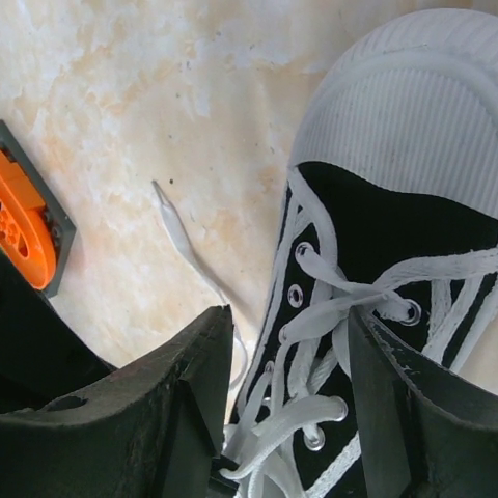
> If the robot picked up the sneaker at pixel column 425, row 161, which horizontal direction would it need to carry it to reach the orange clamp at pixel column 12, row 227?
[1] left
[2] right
[1] left
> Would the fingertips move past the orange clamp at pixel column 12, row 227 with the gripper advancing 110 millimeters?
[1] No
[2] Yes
[1] No
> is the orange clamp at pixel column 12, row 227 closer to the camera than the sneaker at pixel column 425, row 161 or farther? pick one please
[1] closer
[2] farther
[2] farther
